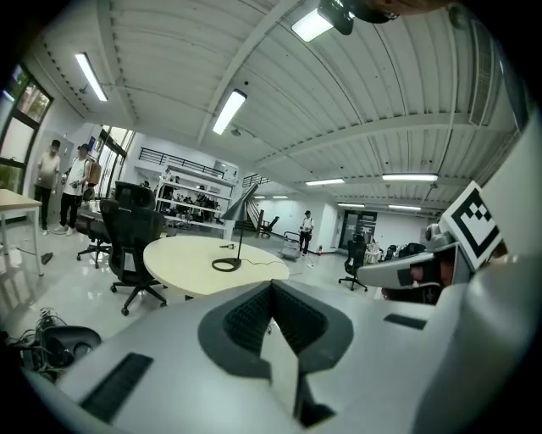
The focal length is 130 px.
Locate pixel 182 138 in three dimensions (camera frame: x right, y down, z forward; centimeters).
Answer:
(-246.8, -219.6, 283.6)

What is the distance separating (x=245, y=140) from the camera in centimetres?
300.3

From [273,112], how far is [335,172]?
110.17 inches

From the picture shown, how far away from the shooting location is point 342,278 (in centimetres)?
297.6

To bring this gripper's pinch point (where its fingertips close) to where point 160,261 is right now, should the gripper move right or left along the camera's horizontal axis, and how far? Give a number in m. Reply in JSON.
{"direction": "left", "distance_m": 0.569}

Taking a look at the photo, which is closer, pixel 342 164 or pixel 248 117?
pixel 248 117

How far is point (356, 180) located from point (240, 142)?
371.8cm

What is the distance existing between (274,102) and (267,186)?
15.822ft

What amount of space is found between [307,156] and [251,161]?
1.99 metres

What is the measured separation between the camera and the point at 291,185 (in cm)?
538.7

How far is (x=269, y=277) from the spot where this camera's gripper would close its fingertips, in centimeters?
64.6

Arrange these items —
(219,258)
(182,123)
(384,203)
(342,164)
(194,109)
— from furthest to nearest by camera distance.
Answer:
(384,203), (342,164), (182,123), (194,109), (219,258)

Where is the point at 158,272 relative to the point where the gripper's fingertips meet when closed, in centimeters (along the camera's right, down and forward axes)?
(-49.4, 18.8, 31.5)

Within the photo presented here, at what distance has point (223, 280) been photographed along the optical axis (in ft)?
1.78

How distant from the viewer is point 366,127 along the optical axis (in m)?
1.56

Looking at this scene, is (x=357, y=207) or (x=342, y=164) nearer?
(x=342, y=164)

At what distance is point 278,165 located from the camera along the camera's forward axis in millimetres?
4237

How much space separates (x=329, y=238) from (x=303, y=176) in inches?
124.12

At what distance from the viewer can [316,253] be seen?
5.47m

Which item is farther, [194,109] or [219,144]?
[219,144]

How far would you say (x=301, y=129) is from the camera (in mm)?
2235

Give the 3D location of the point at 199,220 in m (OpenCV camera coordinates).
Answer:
(-1.935, 0.105, 3.217)

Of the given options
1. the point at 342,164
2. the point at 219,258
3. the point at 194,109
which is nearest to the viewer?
the point at 219,258

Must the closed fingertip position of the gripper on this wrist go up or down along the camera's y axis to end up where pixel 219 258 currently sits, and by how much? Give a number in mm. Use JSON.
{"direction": "down", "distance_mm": 210}

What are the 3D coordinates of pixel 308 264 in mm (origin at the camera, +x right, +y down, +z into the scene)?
(1167, 1480, 3730)

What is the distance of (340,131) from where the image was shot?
6.346 ft

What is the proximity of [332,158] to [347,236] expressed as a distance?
13.980ft
